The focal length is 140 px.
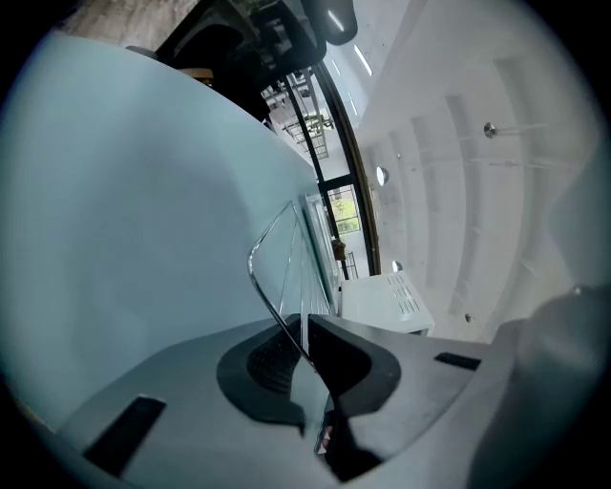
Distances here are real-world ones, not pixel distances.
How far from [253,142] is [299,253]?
170mm

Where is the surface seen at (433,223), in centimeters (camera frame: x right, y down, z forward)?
(364.1, -60.0, 323.7)

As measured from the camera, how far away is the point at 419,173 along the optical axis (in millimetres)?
3072

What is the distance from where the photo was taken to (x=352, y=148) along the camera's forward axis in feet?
2.132

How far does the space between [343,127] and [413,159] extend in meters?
4.046

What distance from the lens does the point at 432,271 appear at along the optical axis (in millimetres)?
3684

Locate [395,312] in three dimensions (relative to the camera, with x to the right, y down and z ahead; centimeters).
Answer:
(25.8, 19.1, 34.7)

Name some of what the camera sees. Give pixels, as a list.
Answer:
- wire rack (285, 256)

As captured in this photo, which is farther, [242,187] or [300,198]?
[300,198]

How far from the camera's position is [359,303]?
431 mm

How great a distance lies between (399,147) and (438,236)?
2749mm

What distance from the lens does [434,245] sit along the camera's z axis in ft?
11.177

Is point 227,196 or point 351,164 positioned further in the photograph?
point 351,164

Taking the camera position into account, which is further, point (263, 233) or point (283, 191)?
point (283, 191)

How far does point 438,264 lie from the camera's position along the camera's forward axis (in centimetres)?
338.7

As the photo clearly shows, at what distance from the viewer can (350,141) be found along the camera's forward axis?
63.7 cm

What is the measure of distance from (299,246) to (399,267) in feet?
17.387

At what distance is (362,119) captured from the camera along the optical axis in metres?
3.318
